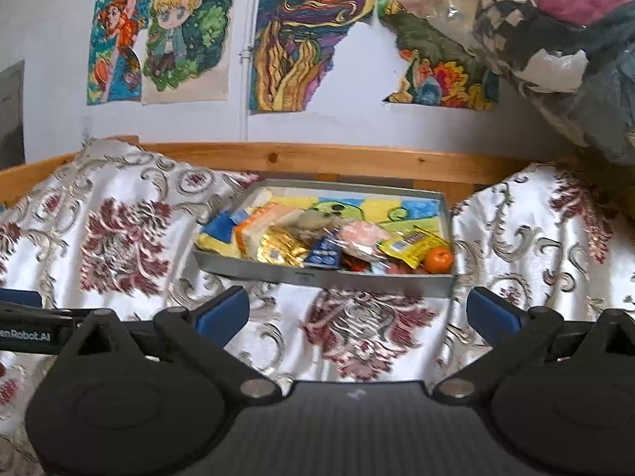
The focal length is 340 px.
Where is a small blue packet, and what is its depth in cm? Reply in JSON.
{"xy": [325, 253], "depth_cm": 41.3}
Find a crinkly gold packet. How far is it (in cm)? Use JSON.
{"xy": [281, 249], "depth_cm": 42.4}
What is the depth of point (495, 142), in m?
0.652
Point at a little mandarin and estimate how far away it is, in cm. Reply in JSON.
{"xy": [438, 259], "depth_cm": 39.8}
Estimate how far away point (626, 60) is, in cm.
27.4
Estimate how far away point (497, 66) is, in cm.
44.7
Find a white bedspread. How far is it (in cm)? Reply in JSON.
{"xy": [354, 347], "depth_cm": 33.4}
